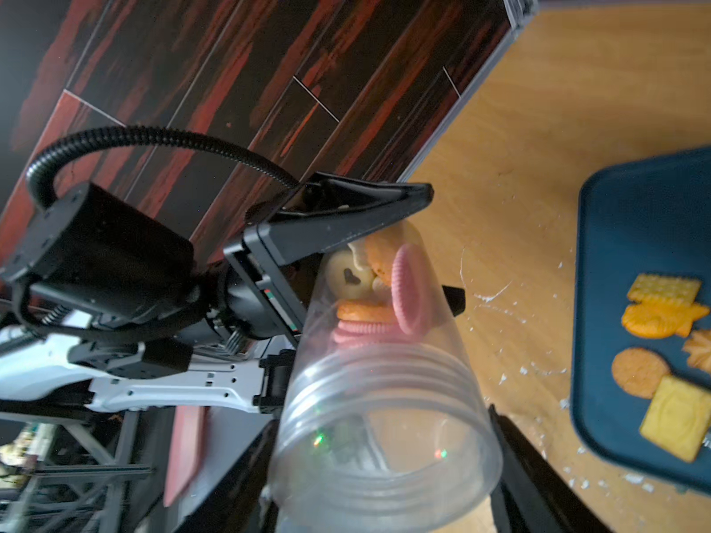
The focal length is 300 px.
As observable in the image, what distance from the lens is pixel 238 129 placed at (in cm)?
55.6

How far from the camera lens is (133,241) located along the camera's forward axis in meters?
0.166

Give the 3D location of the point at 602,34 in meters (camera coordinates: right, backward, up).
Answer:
(0.380, -0.420, 0.333)

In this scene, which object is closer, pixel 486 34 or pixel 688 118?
pixel 688 118

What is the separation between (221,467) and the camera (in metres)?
0.708

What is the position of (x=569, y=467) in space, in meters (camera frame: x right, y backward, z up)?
(0.214, -0.279, -0.187)

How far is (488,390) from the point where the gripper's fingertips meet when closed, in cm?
32.2

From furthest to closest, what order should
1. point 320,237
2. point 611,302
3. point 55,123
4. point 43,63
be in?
point 55,123 > point 43,63 > point 611,302 > point 320,237

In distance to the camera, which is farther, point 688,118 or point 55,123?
point 55,123

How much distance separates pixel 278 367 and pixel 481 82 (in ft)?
2.047

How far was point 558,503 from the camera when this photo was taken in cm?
6.1

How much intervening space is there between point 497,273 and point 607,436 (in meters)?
0.205

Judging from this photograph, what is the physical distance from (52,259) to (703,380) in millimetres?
452

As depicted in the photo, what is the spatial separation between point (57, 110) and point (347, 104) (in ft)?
1.442

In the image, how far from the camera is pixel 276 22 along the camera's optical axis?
1.627 ft

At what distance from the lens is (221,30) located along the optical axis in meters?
0.479

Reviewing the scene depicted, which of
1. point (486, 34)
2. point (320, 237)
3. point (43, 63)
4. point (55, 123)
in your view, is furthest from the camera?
point (486, 34)

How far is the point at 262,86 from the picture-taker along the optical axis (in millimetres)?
534

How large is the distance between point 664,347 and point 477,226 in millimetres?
258

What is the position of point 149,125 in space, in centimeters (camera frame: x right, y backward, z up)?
(-32.7, -51.1, 21.2)

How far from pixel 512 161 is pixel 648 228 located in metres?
0.208

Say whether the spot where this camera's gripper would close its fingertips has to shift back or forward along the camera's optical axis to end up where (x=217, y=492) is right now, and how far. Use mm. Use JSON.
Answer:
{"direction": "back", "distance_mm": 24}

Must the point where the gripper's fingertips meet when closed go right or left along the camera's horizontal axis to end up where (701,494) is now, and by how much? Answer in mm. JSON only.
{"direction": "right", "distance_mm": 262}

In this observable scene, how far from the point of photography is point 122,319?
18.5 centimetres

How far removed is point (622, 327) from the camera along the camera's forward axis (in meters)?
0.283

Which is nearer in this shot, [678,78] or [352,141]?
[678,78]

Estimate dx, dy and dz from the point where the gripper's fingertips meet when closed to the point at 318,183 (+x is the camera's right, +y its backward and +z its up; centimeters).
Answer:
(-2.9, -7.4, 9.3)
